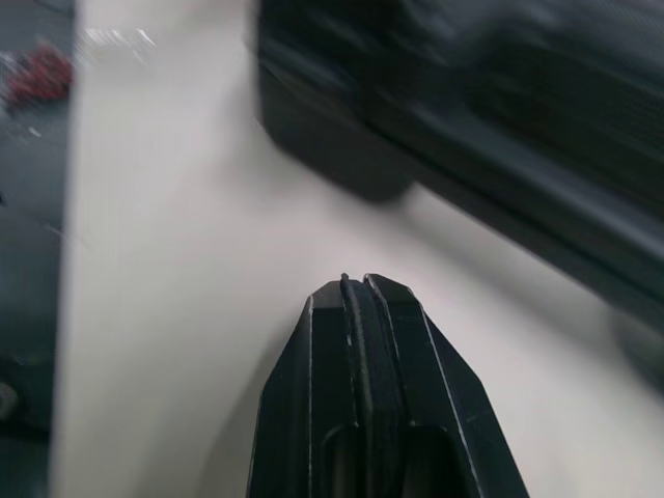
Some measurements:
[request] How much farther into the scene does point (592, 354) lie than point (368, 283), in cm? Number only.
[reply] 3.3
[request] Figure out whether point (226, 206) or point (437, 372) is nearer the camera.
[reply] point (437, 372)
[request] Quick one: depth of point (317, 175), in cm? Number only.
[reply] 14.2
